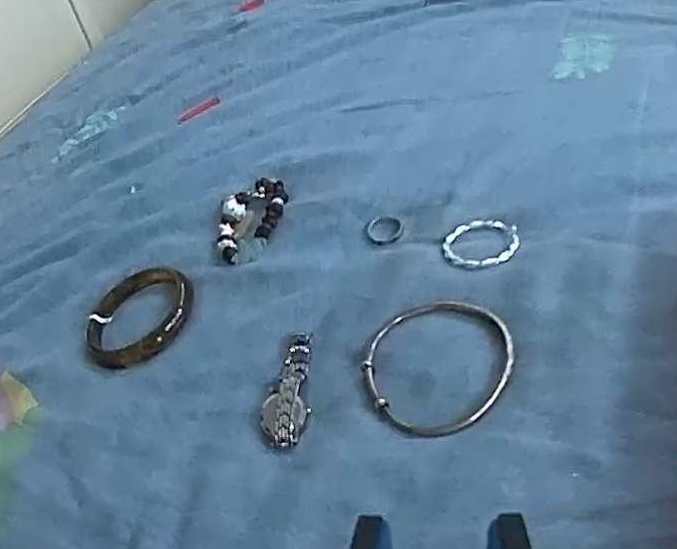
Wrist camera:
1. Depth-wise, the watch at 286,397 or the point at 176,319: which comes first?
watch at 286,397
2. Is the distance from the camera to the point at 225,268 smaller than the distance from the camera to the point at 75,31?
yes
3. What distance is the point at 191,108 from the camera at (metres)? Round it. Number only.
0.60
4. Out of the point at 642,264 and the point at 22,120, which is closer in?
point at 642,264
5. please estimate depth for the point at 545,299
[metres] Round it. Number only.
0.28
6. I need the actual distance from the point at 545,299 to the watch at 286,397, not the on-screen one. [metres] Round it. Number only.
0.13
